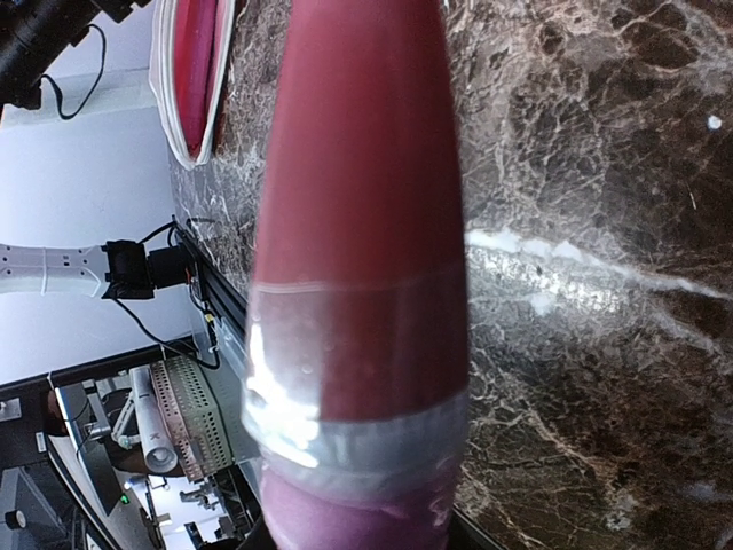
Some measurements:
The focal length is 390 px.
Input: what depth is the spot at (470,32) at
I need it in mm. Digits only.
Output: 90
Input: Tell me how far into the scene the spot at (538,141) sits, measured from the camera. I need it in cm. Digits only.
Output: 8.4
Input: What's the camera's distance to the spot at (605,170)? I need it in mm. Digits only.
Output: 71
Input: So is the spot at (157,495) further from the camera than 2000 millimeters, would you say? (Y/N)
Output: Y
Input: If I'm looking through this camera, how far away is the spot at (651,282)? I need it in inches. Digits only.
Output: 2.6
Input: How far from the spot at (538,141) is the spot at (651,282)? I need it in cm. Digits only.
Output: 4.2
